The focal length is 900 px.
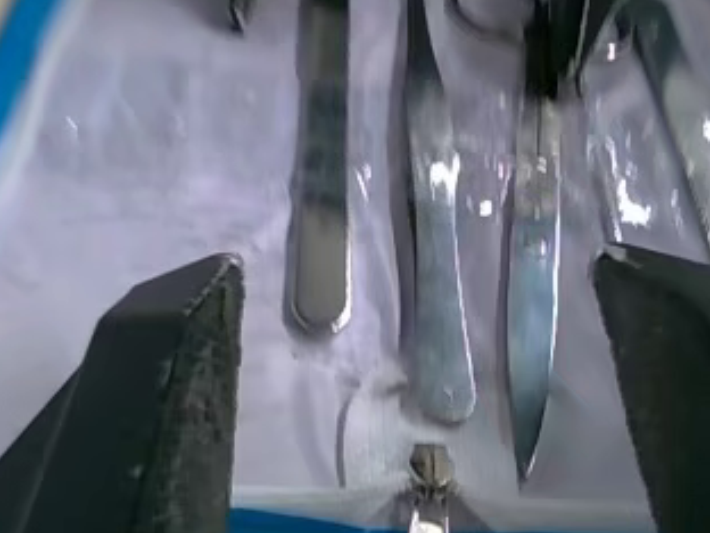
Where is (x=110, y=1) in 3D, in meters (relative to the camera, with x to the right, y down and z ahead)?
(-0.055, -0.059, 0.195)

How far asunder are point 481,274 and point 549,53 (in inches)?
2.50

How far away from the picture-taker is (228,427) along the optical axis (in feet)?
0.285

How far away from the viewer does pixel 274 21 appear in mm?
197

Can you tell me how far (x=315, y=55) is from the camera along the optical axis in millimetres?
191

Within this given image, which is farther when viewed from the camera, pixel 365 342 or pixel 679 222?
pixel 679 222

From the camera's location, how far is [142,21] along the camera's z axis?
0.630 feet

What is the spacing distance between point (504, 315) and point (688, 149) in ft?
0.206

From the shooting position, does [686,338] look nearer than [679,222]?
Yes

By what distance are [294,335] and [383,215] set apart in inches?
1.21

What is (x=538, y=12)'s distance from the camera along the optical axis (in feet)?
0.688

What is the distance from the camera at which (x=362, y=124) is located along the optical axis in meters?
0.179

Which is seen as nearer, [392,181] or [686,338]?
[686,338]

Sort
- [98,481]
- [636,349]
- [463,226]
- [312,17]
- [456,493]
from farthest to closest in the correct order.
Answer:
[312,17], [463,226], [456,493], [636,349], [98,481]

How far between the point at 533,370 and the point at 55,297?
0.078m

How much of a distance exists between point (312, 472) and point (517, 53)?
110 mm

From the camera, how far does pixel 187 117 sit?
175 mm

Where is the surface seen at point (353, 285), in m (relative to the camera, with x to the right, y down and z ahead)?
(0.000, 0.003, 0.155)

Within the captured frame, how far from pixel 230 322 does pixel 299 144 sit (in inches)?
3.47

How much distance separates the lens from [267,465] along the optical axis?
5.26 inches

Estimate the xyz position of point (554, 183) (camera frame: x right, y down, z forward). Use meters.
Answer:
(0.038, -0.016, 0.175)

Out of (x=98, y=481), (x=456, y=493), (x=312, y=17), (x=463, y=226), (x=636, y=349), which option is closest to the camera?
(x=98, y=481)

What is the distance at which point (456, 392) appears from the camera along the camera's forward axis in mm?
144
